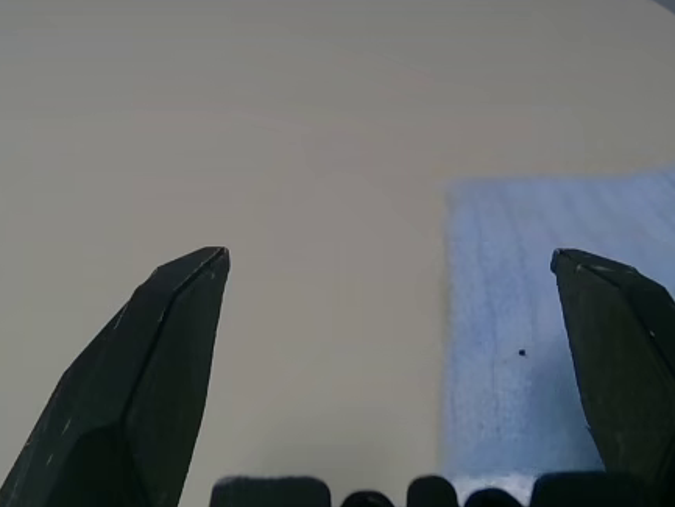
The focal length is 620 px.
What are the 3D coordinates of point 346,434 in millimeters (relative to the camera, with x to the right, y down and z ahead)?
(3, 64, 220)

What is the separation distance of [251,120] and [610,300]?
1.164 feet

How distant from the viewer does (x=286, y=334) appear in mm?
259

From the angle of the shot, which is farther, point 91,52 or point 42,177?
point 91,52

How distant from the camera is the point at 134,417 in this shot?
78 millimetres

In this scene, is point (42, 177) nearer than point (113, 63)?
Yes

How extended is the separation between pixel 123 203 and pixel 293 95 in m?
0.178

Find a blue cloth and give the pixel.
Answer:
[535,280]

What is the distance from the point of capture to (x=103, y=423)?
0.074m

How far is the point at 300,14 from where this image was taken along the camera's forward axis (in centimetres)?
62.8

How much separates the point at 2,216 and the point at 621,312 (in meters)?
0.319

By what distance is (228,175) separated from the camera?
0.363 meters

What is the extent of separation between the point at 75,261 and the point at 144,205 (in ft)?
0.179

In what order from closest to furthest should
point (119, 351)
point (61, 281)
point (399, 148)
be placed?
point (119, 351) < point (61, 281) < point (399, 148)

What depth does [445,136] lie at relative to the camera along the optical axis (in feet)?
1.357

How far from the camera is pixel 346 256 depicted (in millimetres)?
303

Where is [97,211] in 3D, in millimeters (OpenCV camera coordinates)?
(-130, -23, 328)

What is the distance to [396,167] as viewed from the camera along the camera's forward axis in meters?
0.378
